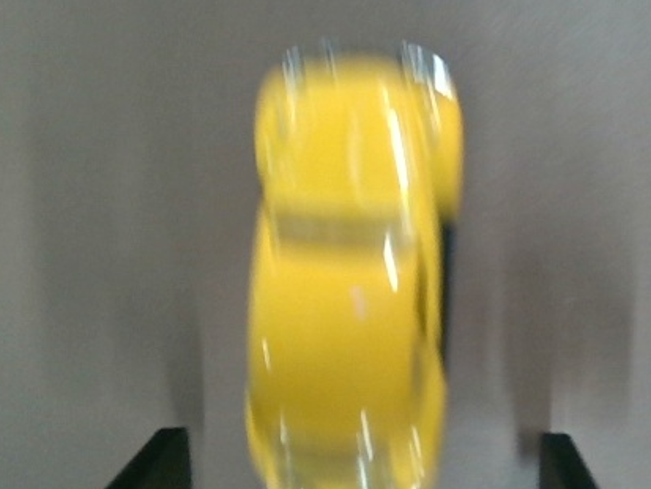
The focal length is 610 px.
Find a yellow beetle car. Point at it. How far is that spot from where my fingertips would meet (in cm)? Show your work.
Where the fingertips would meet: at (370, 447), depth ≈ 16.4 cm
Yellow beetle car: at (360, 131), depth ≈ 11.5 cm
Ahead = object depth − fingertip depth = 11.5 − 16.4 = -4.9 cm
Right of the fingertips ≈ 0.1 cm
Down from the fingertips ≈ -7.7 cm
Distance = √(ahead² + right² + down²) = √((-4.9)² + 0.1² + (-7.7)²) = 9.1 cm
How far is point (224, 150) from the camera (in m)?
0.154
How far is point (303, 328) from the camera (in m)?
0.113
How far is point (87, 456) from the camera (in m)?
0.161
